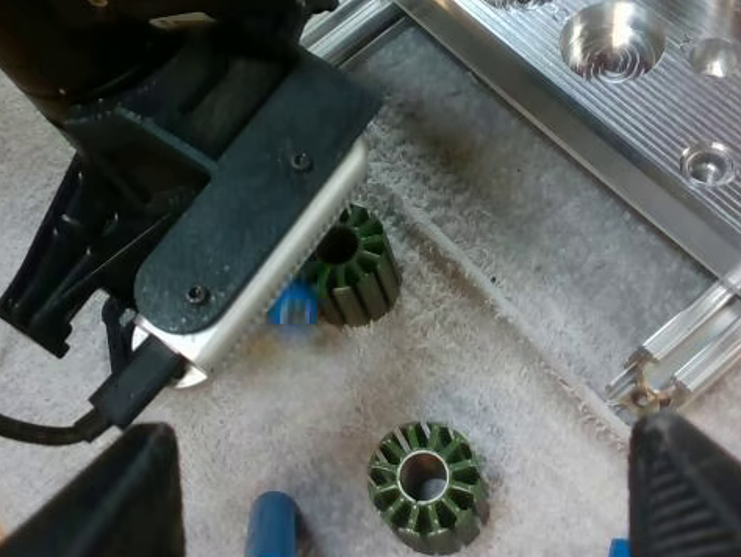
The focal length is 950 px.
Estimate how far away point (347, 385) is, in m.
0.399
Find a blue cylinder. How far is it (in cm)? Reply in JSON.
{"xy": [271, 546], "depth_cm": 33.4}
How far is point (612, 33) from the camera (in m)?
0.388
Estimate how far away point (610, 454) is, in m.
0.365
